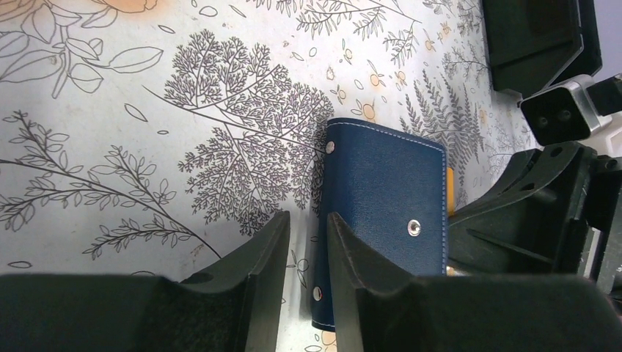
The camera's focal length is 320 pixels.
Input: which of the point at <89, 80> and the point at <399, 97> does the camera see from farther away
Output: the point at <399, 97>
Input: Which is farther away in this picture, the point at <387, 39> or the point at <145, 42>?
Output: the point at <387, 39>
Input: Quick one: depth of the point at <72, 119> (cm)? Spell it out.
Output: ten centimetres
Input: Pick the farther one: the point at <309, 281> or the point at <475, 254>.
Output: the point at <475, 254>
Input: How far off is the point at <387, 39> from the point at <309, 281> (cm)? Spell it out.
Output: seventeen centimetres
